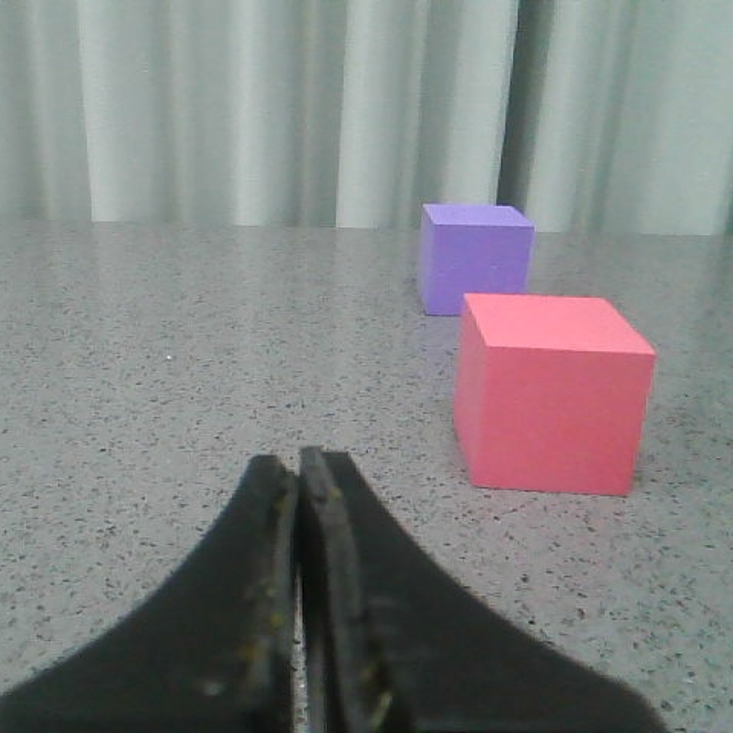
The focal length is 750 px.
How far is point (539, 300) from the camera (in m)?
0.316
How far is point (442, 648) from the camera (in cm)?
6.7
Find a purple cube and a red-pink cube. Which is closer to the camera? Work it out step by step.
Purple cube: pixel (475, 245), depth ≈ 45.3 cm
Red-pink cube: pixel (555, 370), depth ≈ 27.1 cm
Depths: 27.1 < 45.3
Answer: red-pink cube
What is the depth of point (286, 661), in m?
0.073
